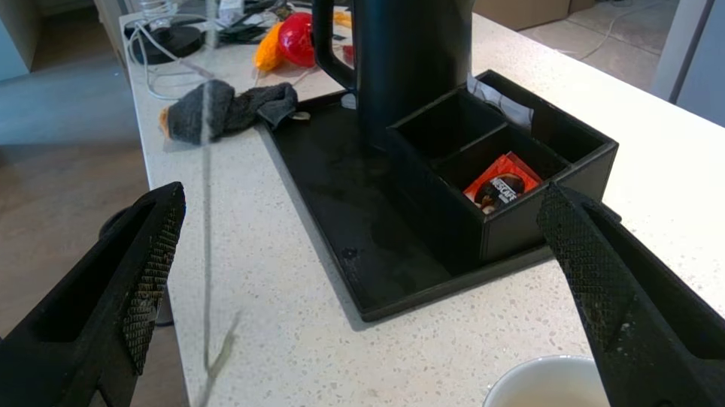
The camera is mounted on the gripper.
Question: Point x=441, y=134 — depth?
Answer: 50.7 cm

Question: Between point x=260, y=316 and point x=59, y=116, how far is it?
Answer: 279.7 cm

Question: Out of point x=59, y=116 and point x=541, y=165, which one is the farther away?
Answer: Point x=59, y=116

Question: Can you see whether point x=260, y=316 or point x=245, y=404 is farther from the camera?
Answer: Point x=260, y=316

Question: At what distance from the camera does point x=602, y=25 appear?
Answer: 250.6 cm

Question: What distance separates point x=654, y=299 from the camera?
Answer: 9.0 cm

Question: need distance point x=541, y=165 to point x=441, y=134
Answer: 12.6 cm

